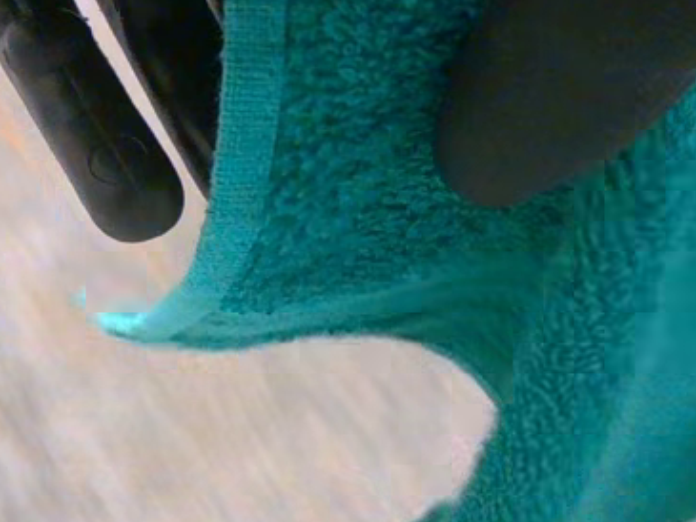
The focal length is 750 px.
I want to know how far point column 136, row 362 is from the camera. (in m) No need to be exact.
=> 0.62 m
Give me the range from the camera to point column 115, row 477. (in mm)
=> 611 mm
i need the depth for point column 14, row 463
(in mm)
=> 609 mm
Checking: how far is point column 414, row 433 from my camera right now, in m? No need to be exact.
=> 0.62 m
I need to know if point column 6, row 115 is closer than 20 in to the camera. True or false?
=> false
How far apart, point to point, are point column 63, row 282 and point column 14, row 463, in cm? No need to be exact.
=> 15 cm
